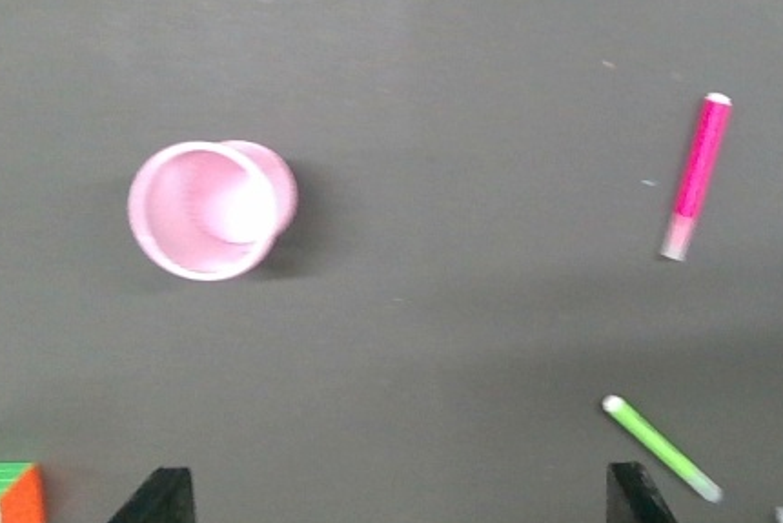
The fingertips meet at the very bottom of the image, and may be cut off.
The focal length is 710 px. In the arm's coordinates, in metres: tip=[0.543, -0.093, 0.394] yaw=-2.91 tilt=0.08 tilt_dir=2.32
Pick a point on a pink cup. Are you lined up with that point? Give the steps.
Pink cup: at (210, 208)
Spot straight below the gripper: (415, 246)
Gap right in the image ~ -0.156 m
Gap up in the image ~ 0.034 m
Image right, in the arm's axes = (cos(yaw), sin(yaw)) = (cos(-2.91), sin(-2.91)) = (-0.973, -0.230)
Image up, in the arm's axes = (-sin(yaw), cos(yaw)) = (0.230, -0.973)
Move = gap right * image right + gap up * image up = -0.156 * (-0.973, -0.230) + 0.034 * (0.230, -0.973) = (0.160, 0.003) m
Target = tip + move = (0.543, -0.093) + (0.160, 0.003) = (0.703, -0.090) m
Distance to move = sqrt(0.160**2 + 0.003**2) = 0.160 m
Lined up (within 0.02 m)? 0.160 >= 0.02, so no
